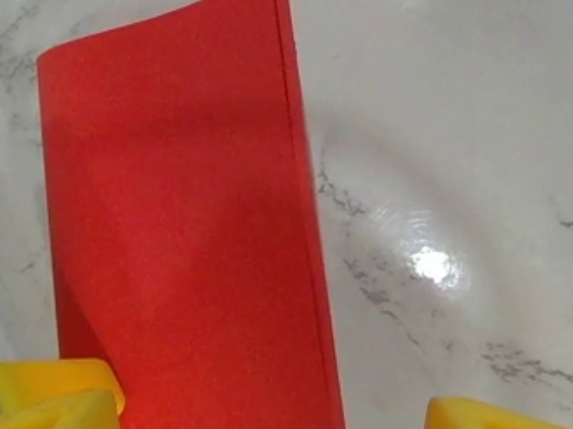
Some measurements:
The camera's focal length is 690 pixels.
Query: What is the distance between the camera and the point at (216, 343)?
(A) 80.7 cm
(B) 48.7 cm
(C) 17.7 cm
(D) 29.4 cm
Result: C
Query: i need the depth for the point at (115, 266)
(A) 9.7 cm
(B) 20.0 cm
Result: B
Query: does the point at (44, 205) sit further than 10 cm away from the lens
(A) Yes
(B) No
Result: A
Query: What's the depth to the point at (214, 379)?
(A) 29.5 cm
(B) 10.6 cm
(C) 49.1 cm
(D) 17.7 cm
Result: D
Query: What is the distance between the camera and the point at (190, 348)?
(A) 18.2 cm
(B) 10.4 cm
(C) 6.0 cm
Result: A
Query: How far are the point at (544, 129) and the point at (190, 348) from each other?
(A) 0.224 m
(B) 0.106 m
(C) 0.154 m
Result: B
